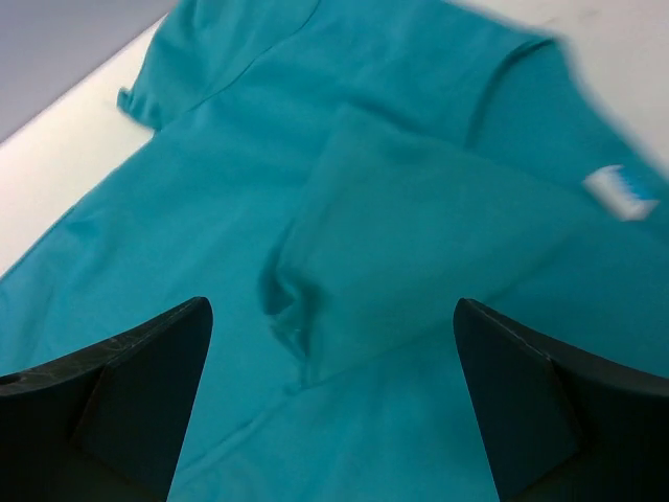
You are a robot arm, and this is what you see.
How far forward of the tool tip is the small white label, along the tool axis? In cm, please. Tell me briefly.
6.2 cm along the approach axis.
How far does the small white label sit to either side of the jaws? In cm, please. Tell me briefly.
For the small white label: 13.8 cm right.
